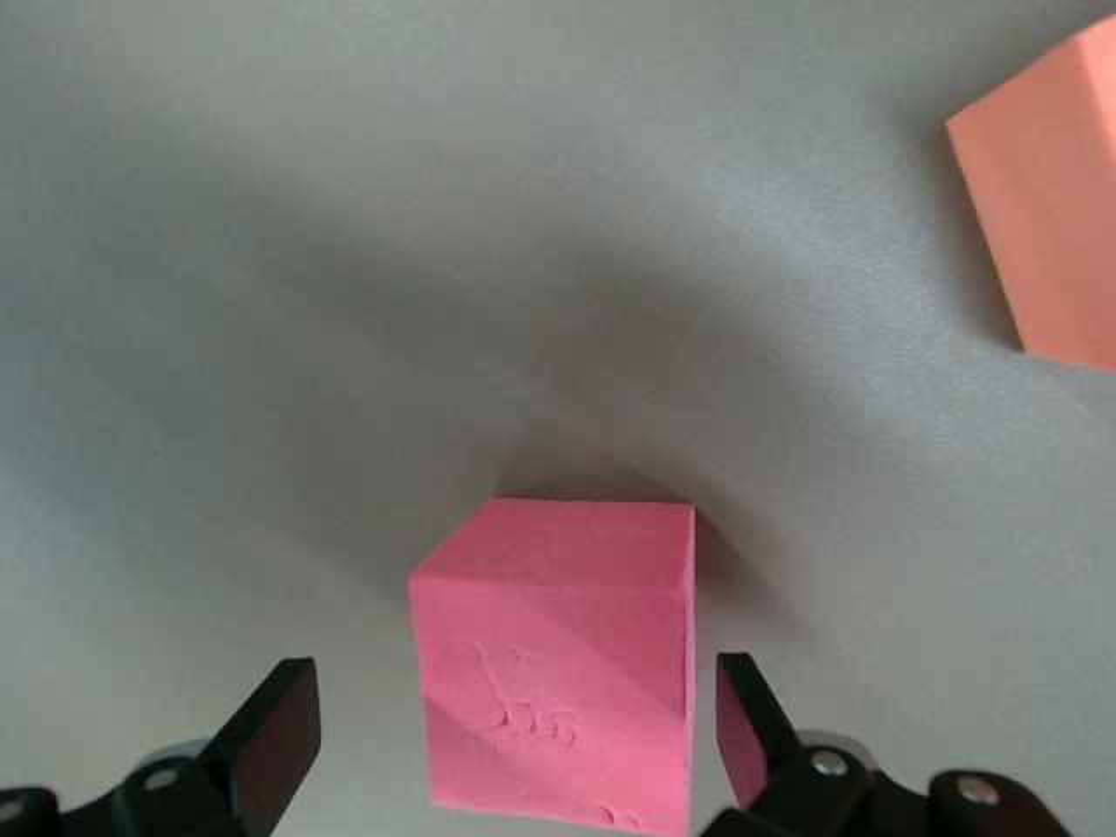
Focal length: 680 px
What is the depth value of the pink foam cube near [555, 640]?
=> 0.147 metres
